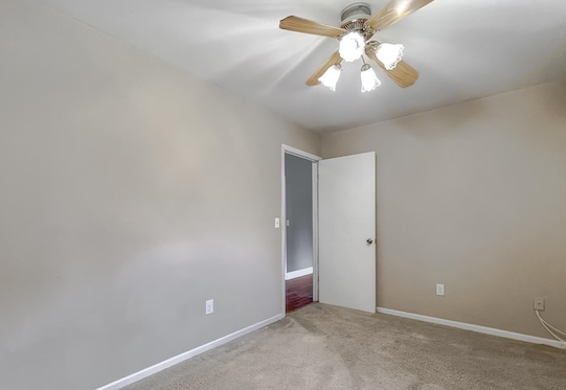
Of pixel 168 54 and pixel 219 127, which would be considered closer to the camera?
pixel 168 54

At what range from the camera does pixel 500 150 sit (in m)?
2.72

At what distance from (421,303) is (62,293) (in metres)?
3.28

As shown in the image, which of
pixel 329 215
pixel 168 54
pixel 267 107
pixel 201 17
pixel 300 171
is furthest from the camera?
pixel 300 171

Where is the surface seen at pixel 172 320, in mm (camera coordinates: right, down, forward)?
(-870, 992, 2187)

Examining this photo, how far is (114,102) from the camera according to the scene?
1.96m

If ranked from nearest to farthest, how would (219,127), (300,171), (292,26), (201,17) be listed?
(292,26) → (201,17) → (219,127) → (300,171)

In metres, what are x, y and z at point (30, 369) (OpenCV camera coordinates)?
(-1.38, 0.96, 1.53)

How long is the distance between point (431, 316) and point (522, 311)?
32.0 inches

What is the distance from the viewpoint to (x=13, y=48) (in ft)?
5.20

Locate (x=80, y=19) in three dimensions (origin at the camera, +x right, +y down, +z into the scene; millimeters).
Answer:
(-1269, -1098, 1811)

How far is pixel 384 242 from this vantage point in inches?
134

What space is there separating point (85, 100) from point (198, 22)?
877 millimetres

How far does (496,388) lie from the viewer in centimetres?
180

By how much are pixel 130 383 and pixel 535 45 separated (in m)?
3.70

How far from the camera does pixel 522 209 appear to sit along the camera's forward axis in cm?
258

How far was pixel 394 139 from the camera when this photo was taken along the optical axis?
134 inches

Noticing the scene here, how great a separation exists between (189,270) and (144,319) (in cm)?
47

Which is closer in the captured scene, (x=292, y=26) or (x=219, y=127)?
(x=292, y=26)

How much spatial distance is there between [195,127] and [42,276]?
4.86 feet

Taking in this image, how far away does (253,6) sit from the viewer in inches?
66.1

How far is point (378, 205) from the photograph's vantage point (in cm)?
348

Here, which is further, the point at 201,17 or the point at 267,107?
the point at 267,107
